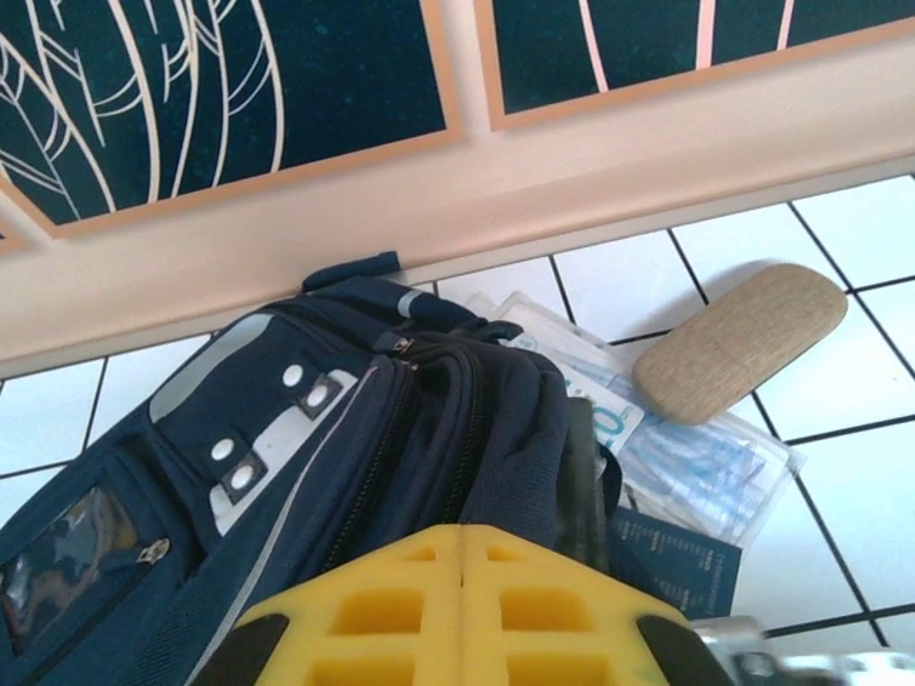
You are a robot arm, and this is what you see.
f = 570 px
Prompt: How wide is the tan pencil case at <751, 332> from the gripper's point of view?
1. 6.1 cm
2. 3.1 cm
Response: 1

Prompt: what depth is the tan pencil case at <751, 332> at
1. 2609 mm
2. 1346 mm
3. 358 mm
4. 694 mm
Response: 3

